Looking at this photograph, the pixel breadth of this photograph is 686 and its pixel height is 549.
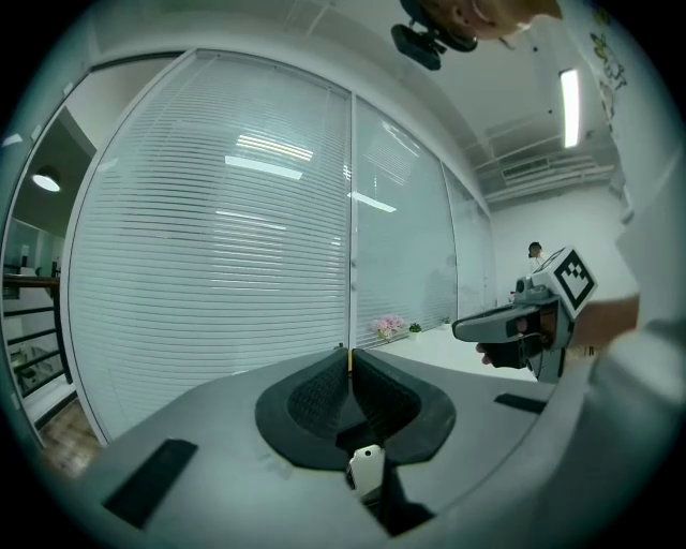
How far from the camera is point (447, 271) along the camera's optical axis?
45.15 inches

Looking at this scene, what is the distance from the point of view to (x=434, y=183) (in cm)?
120.9

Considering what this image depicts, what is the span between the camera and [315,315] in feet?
1.863

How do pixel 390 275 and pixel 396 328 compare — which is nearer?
pixel 396 328

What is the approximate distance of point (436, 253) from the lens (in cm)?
106.8

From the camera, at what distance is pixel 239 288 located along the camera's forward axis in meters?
0.444

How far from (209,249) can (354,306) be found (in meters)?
0.551

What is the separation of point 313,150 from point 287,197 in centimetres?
28.5

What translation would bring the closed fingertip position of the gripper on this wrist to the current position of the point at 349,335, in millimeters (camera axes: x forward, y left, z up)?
(519, -13, -198)

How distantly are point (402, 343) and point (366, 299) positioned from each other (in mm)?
293

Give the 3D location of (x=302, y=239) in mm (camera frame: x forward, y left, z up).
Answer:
(566, 151, 121)

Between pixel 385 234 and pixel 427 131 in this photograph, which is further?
pixel 427 131

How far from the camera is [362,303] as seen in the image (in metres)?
0.681

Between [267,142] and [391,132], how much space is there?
0.973 m

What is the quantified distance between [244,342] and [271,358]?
10.3 cm

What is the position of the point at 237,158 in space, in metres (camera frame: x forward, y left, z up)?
(0.448, 0.388, 0.417)

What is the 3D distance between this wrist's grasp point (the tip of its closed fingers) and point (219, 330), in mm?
496

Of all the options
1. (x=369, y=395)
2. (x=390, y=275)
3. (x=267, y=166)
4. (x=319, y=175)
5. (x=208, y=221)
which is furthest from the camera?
(x=390, y=275)

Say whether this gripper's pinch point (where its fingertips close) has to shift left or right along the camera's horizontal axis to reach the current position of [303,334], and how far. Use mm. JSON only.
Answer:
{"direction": "left", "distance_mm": 151}

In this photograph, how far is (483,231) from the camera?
6.900 ft

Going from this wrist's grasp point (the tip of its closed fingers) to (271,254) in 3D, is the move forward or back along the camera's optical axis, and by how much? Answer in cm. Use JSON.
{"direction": "forward", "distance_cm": 39.4}

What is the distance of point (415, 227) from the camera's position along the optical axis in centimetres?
94.4

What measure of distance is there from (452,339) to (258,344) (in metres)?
0.880

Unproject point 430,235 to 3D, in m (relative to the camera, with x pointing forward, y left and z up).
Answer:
(1.042, -0.601, 0.265)

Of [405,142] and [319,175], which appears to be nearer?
[319,175]

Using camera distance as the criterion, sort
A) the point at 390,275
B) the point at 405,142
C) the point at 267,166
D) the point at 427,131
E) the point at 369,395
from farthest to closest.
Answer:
the point at 427,131 > the point at 405,142 > the point at 390,275 > the point at 267,166 > the point at 369,395

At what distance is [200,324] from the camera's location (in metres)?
0.372
